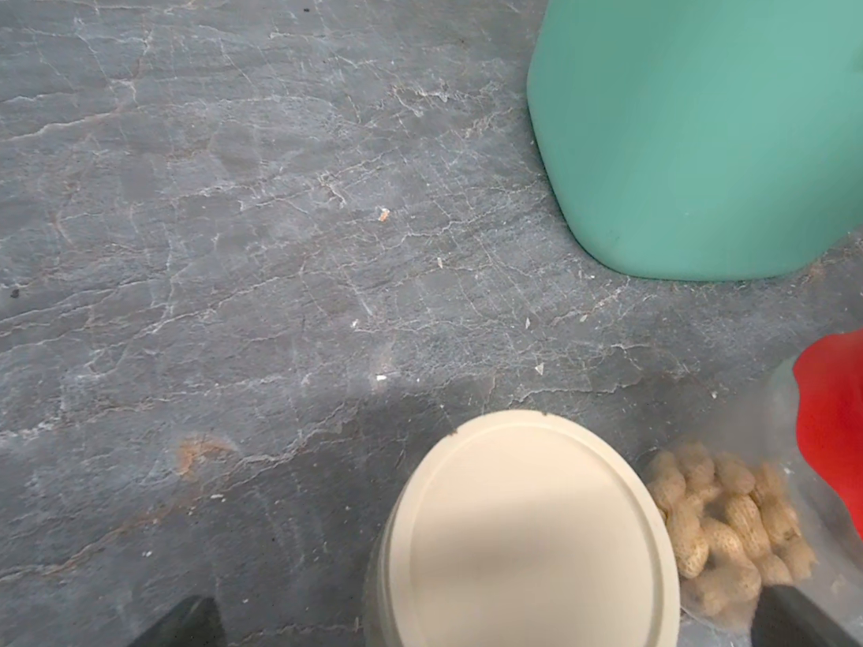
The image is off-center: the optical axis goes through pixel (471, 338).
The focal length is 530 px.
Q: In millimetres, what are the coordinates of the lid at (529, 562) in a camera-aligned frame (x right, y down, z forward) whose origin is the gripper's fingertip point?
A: 12, 5, 39
